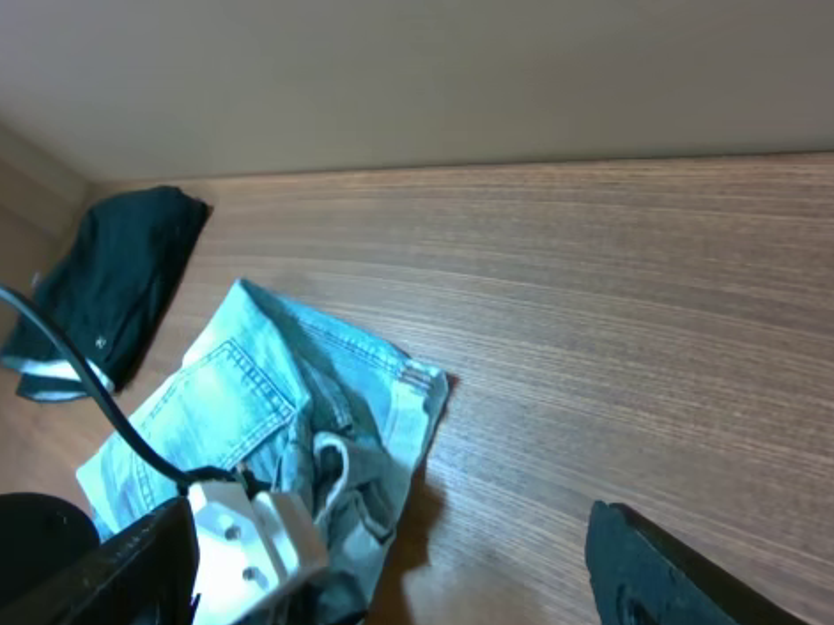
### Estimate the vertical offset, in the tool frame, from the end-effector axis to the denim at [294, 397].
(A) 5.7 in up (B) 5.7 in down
B

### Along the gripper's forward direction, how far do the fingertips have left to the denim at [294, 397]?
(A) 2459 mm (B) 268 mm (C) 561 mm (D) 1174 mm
B

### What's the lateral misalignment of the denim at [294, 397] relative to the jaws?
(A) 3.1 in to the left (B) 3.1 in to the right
A

